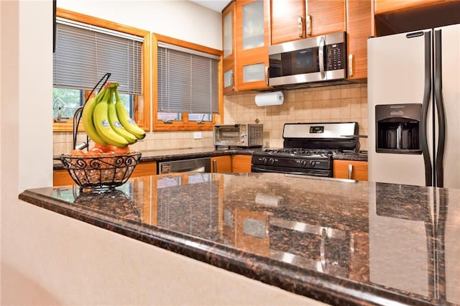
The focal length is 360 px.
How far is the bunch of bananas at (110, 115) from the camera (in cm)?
111.5
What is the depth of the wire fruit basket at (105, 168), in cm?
103.8
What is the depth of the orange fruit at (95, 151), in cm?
106.2
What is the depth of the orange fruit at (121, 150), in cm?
109.6
